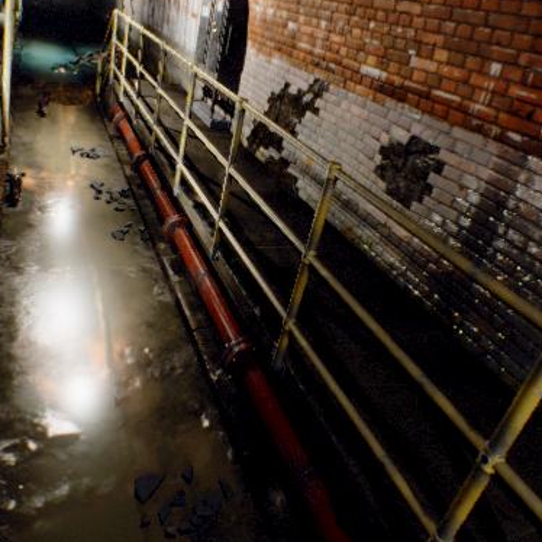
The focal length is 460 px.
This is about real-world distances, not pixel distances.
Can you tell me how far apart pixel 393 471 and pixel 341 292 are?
78 centimetres

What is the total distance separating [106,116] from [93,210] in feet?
13.4

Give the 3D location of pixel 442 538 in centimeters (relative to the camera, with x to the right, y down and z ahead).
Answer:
(61, 95, 186)

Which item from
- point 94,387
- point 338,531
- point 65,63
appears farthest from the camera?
point 65,63

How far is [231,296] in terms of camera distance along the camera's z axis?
13.8ft

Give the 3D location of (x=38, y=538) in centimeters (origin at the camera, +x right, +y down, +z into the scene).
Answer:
(-130, 146, 272)

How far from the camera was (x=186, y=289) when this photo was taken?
15.6ft

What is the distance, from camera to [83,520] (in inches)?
112

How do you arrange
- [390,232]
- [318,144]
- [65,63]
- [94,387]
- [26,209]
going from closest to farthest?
1. [94,387]
2. [390,232]
3. [318,144]
4. [26,209]
5. [65,63]

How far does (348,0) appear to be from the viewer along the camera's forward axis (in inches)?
162

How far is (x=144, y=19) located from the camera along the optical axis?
11.8 m

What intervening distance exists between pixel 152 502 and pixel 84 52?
1563 centimetres

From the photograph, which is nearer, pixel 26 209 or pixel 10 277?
pixel 10 277

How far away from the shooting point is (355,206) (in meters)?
4.40

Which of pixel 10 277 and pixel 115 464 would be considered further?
pixel 10 277

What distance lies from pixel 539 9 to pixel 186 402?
355 centimetres

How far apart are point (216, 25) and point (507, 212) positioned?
200 inches

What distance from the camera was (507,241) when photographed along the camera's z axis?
307cm

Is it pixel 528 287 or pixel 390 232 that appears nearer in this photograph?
pixel 528 287

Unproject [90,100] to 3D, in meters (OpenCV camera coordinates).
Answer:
(-4.24, -4.01, 10.20)

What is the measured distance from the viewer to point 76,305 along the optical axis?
435 centimetres

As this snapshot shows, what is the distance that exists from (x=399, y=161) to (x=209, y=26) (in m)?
4.57

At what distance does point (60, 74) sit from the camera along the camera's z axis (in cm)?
1186
